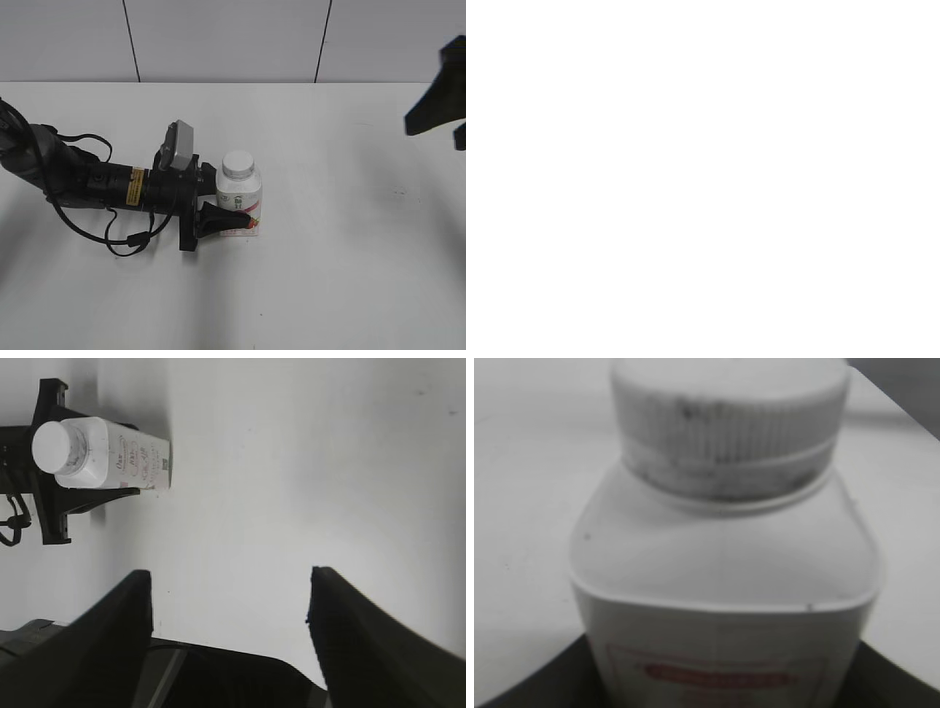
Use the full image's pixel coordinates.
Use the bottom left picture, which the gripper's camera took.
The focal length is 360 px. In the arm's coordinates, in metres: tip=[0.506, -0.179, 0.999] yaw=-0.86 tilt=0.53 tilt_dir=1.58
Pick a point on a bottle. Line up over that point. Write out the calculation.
Bottle: at (120, 456)
Spot straight below the gripper: (326, 526)
Offset right in the image: about -0.153 m
Offset up in the image: about 0.061 m
Image right, in the arm's axes = (cos(yaw), sin(yaw)) = (cos(-0.86), sin(-0.86)) = (0.652, -0.758)
Image up, in the arm's axes = (-sin(yaw), cos(yaw)) = (0.758, 0.652)
Move = offset right * image right + offset up * image up = -0.153 * (0.652, -0.758) + 0.061 * (0.758, 0.652) = (-0.054, 0.156) m
Target = tip + move = (0.506, -0.179) + (-0.054, 0.156) = (0.452, -0.023) m
Distance to move = sqrt((-0.054)^2 + 0.156^2) = 0.165 m
Already lined up (within 0.02 m)? 0.165 >= 0.02, so no
